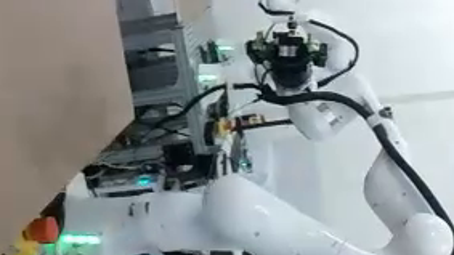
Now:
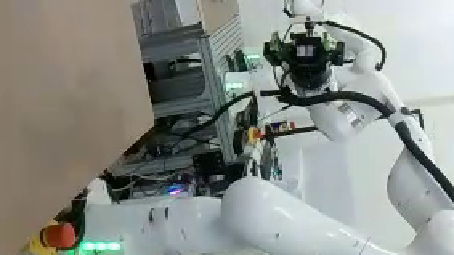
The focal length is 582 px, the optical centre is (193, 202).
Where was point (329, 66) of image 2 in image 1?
[310, 66]
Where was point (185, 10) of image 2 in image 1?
[158, 0]
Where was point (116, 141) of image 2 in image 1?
[98, 136]
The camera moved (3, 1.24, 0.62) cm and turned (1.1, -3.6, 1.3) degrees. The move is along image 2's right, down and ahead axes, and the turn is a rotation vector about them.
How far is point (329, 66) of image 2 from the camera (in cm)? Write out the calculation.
In image 1: (310, 66)
Lens distortion: too large to triangulate
Estimated depth ≈ 110.4 cm
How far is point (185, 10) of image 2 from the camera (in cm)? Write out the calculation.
In image 1: (158, 0)
Lens distortion: too large to triangulate
Estimated depth ≈ 403.8 cm
